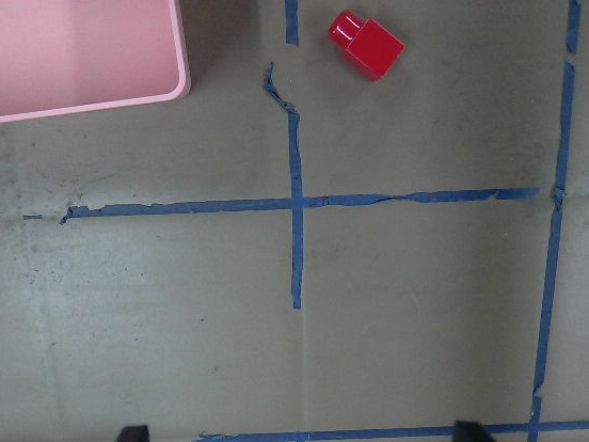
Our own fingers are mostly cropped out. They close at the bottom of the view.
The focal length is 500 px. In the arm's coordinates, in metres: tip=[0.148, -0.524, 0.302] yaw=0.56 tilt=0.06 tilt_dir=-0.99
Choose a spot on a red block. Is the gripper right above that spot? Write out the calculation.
Red block: at (371, 48)
Going straight down, the gripper lands at: (274, 262)
Error right in the image ~ 0.079 m
Error up in the image ~ 0.177 m
Image right, in the arm's axes = (cos(yaw), sin(yaw)) = (cos(0.56), sin(0.56)) = (0.847, 0.531)
Image up, in the arm's axes = (-sin(yaw), cos(yaw)) = (-0.531, 0.847)
Move = error right * image right + error up * image up = 0.079 * (0.847, 0.531) + 0.177 * (-0.531, 0.847) = (-0.027, 0.192) m
New position = tip + move = (0.148, -0.524) + (-0.027, 0.192) = (0.121, -0.332) m
Distance to move = sqrt((-0.027)**2 + 0.192**2) = 0.194 m
Lined up (within 0.02 m)? 0.194 >= 0.02, so no
